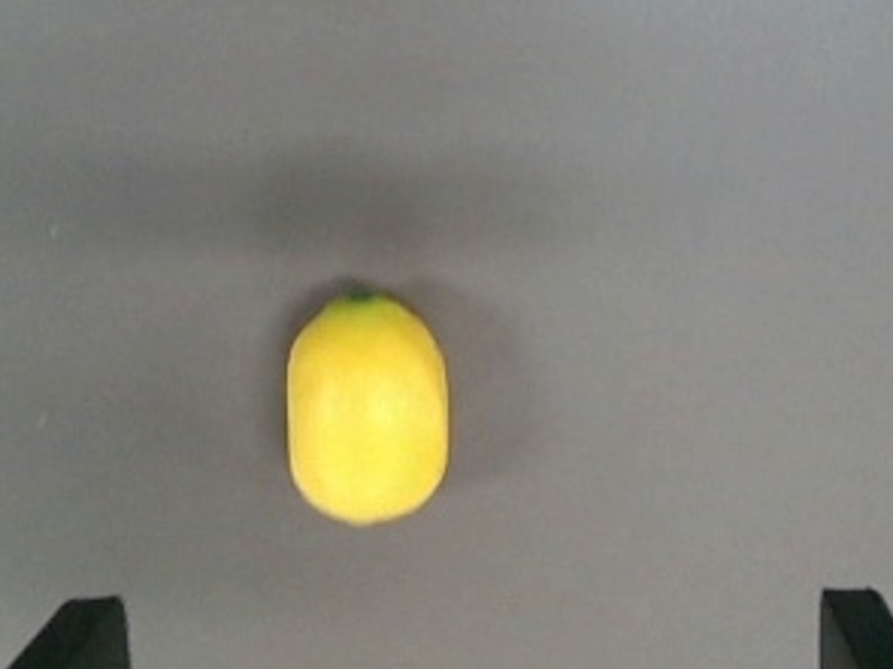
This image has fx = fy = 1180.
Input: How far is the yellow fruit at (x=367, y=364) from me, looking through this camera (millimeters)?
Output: 413 mm.
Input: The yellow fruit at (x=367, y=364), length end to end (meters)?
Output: 0.085 m.
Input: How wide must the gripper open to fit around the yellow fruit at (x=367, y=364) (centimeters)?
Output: 5.6 cm.
